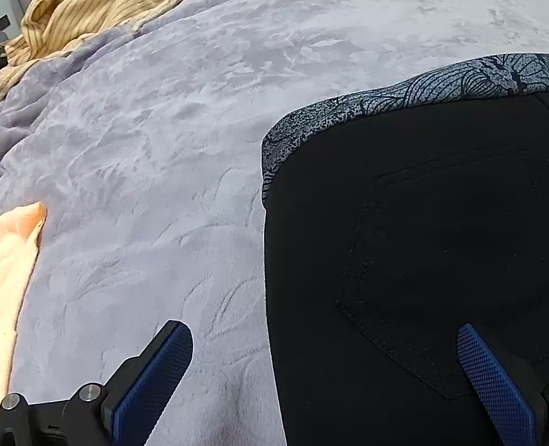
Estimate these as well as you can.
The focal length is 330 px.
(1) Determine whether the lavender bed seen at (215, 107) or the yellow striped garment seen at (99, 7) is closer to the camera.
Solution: the lavender bed
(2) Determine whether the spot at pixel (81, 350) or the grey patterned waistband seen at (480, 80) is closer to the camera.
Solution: the grey patterned waistband seen at (480, 80)
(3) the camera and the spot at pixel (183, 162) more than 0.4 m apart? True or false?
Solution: false
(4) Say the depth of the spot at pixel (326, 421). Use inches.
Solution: 3.8 in
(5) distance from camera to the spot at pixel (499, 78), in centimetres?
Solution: 13.3 cm
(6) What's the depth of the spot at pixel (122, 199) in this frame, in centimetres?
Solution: 24.4 cm
